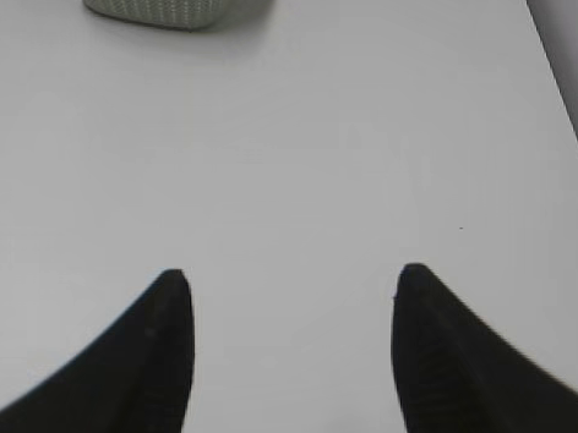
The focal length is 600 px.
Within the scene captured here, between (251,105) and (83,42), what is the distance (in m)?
0.145

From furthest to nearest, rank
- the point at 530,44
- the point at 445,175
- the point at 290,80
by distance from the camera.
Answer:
the point at 530,44
the point at 290,80
the point at 445,175

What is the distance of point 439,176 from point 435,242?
0.058 meters

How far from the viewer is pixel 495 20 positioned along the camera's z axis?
1.795 feet

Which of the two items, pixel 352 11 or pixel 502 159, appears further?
pixel 352 11

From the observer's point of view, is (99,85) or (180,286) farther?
(99,85)

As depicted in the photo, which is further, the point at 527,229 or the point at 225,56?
the point at 225,56

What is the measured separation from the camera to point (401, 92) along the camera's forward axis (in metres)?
0.480

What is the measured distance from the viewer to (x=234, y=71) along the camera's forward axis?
47.4 cm

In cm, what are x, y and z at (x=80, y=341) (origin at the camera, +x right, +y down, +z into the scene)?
(-11.5, 6.9, 34.1)

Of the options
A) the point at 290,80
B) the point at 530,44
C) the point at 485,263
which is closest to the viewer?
the point at 485,263

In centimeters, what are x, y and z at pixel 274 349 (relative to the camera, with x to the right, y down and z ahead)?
(-0.8, 7.6, 35.0)

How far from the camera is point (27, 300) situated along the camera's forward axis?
0.351 metres

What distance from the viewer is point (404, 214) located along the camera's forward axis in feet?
1.355

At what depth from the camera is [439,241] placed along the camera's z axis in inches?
15.86

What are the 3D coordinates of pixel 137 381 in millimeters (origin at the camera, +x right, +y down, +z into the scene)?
(-20, 22, 83)

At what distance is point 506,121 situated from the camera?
474 mm

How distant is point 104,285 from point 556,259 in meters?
0.292

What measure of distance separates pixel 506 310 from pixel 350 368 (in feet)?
0.361

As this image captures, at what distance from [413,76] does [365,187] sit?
0.130m

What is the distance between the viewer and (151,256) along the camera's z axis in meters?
0.375

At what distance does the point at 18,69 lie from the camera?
451mm

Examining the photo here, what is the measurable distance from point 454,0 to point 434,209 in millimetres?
250
